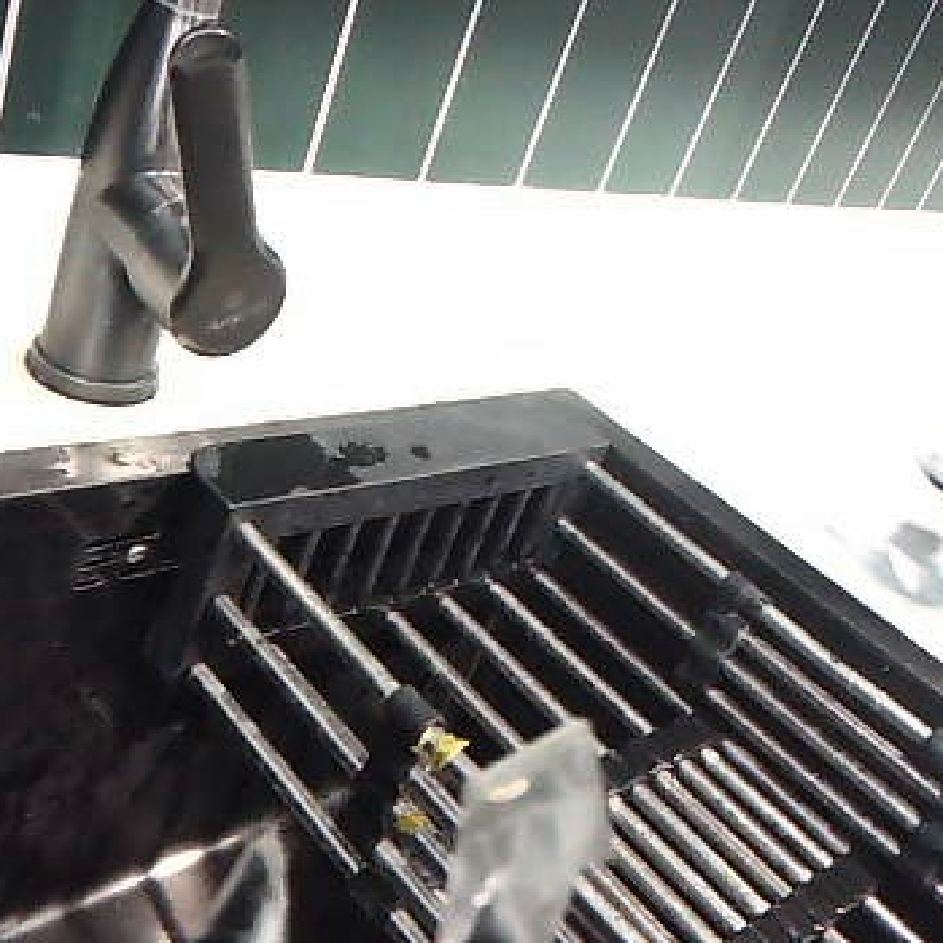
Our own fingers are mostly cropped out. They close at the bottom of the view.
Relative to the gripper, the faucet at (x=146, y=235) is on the left.
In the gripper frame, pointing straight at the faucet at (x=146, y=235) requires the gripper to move down.
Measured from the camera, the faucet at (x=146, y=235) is 394mm away.
